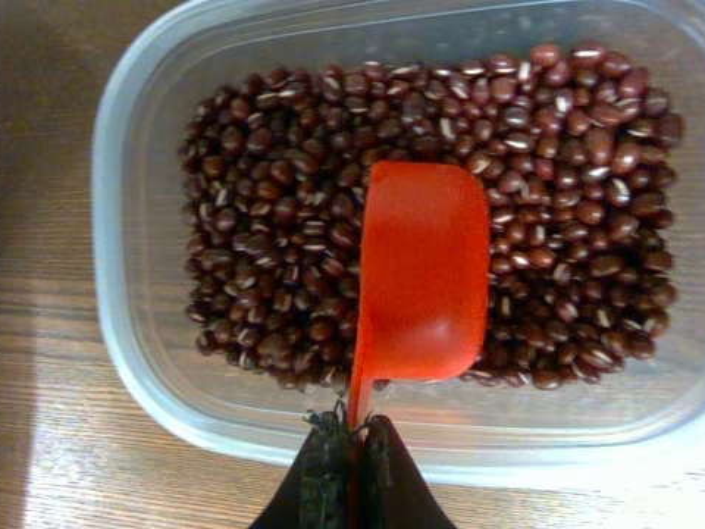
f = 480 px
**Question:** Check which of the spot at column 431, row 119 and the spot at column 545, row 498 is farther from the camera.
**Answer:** The spot at column 545, row 498

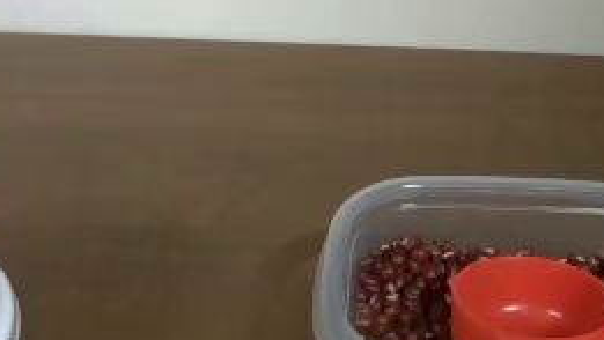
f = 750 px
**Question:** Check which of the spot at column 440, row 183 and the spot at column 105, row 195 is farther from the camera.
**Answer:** The spot at column 105, row 195

